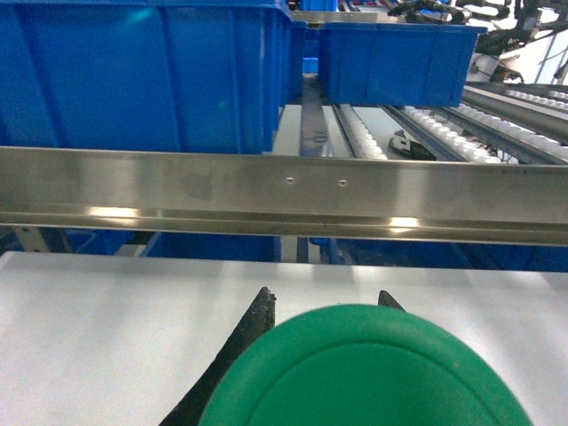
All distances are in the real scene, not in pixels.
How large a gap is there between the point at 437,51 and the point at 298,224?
1.938 ft

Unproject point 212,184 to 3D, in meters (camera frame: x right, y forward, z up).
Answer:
(-0.084, 0.388, 0.040)

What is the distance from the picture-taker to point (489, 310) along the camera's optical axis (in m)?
0.440

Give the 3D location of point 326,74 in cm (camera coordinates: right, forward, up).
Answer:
(8.3, 82.3, 33.8)

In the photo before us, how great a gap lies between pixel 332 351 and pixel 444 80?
2.833 feet

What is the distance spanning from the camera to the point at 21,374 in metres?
0.365

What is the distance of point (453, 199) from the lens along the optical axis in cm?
38.5

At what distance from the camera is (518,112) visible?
767mm

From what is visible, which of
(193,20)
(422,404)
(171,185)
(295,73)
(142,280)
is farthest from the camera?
(295,73)

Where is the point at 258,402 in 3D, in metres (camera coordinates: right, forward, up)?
(-0.006, 0.064, -0.033)

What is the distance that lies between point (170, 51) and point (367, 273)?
350mm

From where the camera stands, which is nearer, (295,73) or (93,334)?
(93,334)

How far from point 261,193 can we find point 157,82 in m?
0.151

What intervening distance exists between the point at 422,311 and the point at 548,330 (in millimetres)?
145

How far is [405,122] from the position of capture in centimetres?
76.4

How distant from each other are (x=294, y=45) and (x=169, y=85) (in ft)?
1.502

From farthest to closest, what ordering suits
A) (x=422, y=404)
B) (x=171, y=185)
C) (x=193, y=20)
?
(x=171, y=185)
(x=193, y=20)
(x=422, y=404)

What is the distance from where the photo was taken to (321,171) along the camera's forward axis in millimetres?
377

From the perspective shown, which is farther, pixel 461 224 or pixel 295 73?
pixel 295 73

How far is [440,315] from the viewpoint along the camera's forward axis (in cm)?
43.1

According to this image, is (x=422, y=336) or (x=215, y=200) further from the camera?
(x=215, y=200)

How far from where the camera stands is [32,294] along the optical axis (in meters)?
0.445

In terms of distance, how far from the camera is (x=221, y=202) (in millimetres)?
399
